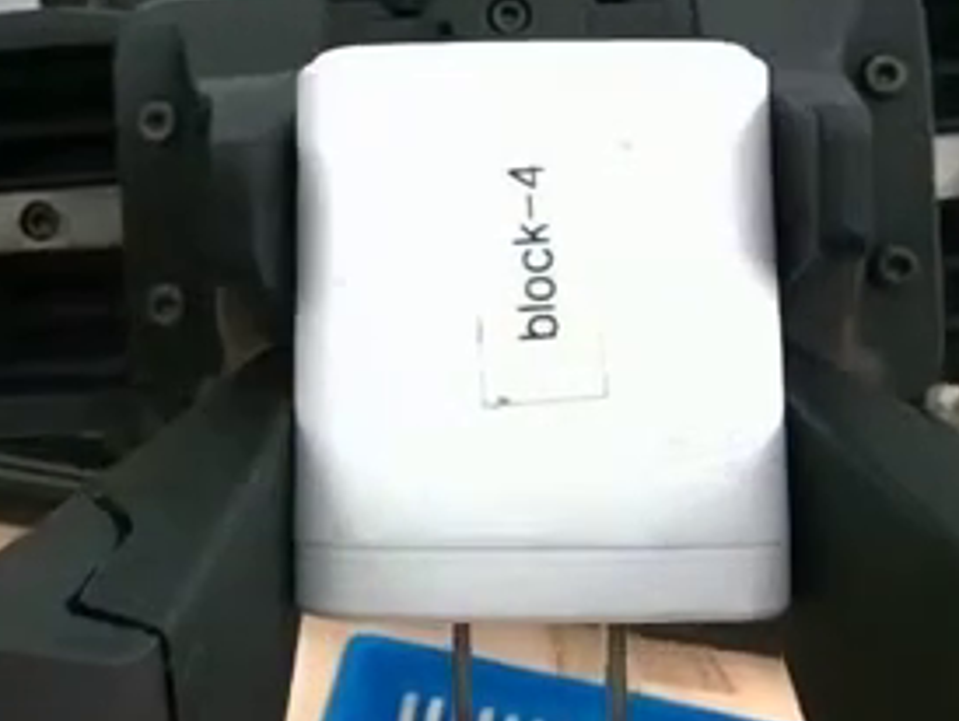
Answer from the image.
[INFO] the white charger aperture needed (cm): 3.8
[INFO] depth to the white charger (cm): 8.8
